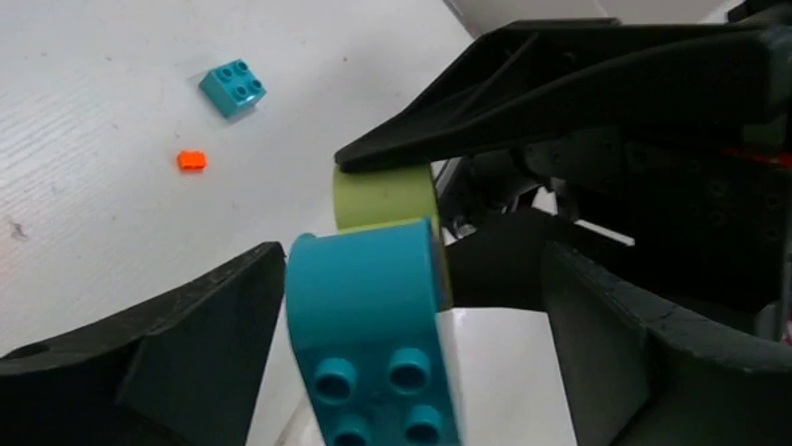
If you moved straight from the lens to each object at the same pace, which trip, to the lime green brick seen at (x=381, y=199) or the small teal brick seen at (x=232, y=88), would be quicker? Return JSON.
=> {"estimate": "the lime green brick"}
If a radar at the camera scanned the scene, which of the teal studded brick seen at (x=377, y=348) or the lime green brick seen at (x=381, y=199) would give the longer echo delay? Return JSON.
=> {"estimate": "the lime green brick"}
If the gripper traveled in a straight line from the camera to each object, which trip would be longer, the small teal brick seen at (x=232, y=88) or the teal studded brick seen at (x=377, y=348)? Return JSON.
=> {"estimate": "the small teal brick"}
Is the gripper's horizontal pixel coordinate larger or smaller than the small teal brick seen at (x=232, y=88)'s, when x is measured from the right edge of the camera image? Return JSON.
=> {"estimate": "smaller"}
If this photo were mirrored horizontally, which would appear on the right, the lime green brick seen at (x=381, y=199) or the small teal brick seen at (x=232, y=88)? Return JSON.
=> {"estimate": "the small teal brick"}
